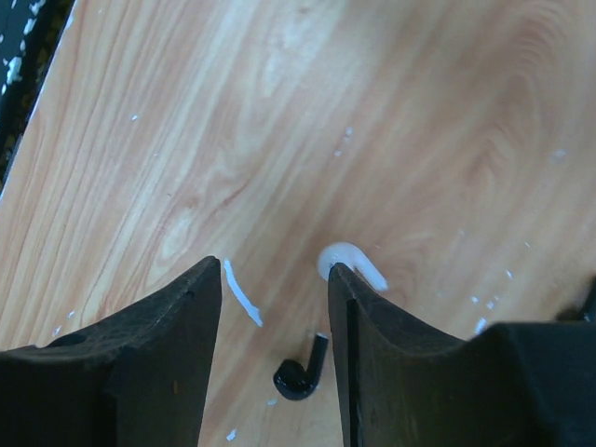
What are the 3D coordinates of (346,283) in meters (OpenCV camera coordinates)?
(0.014, 0.017, 0.115)

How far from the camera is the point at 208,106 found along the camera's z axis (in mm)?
159

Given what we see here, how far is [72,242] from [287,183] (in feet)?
0.315

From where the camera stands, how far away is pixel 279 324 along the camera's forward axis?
178 millimetres

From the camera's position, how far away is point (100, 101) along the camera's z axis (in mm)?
158

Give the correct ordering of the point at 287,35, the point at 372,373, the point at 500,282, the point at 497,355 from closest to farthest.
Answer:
the point at 497,355
the point at 372,373
the point at 287,35
the point at 500,282

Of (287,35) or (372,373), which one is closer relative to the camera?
(372,373)

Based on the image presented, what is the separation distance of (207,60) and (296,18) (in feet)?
0.125

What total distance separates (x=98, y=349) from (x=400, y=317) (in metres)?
0.063

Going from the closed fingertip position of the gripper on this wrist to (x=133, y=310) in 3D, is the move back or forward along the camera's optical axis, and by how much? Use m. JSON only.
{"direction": "back", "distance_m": 0.053}

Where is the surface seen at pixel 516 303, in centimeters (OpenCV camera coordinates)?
(9.6, 3.5, 17.7)

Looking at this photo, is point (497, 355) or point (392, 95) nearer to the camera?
point (497, 355)

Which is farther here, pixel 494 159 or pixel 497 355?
pixel 494 159

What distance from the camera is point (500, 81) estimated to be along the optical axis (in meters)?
0.159

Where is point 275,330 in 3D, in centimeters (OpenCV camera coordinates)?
(-1.0, 4.7, 17.8)

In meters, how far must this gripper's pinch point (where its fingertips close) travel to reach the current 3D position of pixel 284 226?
0.026

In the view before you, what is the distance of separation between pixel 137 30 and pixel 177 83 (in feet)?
0.081

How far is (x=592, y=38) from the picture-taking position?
0.156m

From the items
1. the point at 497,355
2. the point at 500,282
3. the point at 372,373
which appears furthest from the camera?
the point at 500,282

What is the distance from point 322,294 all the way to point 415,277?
0.041 m

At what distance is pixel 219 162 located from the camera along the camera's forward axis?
163mm

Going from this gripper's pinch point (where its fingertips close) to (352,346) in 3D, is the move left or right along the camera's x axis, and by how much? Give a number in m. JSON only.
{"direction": "right", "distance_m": 0.022}

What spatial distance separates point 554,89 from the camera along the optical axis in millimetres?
159

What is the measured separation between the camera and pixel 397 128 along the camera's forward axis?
0.162m

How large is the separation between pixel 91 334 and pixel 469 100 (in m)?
0.154

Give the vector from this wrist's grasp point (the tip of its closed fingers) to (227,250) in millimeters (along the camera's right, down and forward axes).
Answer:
(-21, -5, 21)

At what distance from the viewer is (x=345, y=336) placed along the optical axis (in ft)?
0.351
